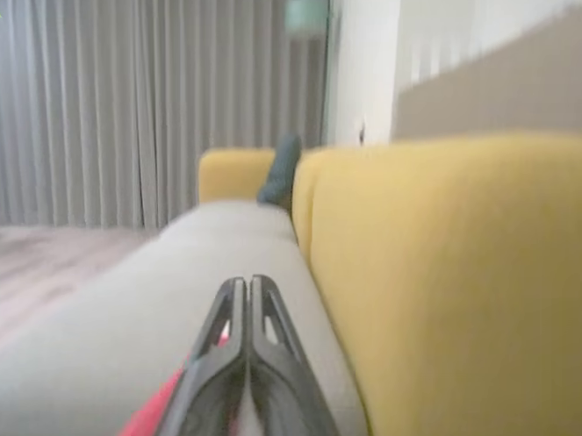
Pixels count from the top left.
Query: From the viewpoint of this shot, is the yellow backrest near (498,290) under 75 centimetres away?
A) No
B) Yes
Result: B
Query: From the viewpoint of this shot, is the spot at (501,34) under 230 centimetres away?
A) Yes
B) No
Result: A
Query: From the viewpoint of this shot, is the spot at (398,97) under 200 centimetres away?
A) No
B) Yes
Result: B
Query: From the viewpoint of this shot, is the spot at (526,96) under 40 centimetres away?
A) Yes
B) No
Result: B
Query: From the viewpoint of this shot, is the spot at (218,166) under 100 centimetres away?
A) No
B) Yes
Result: A
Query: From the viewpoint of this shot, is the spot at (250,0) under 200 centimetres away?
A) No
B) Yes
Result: A
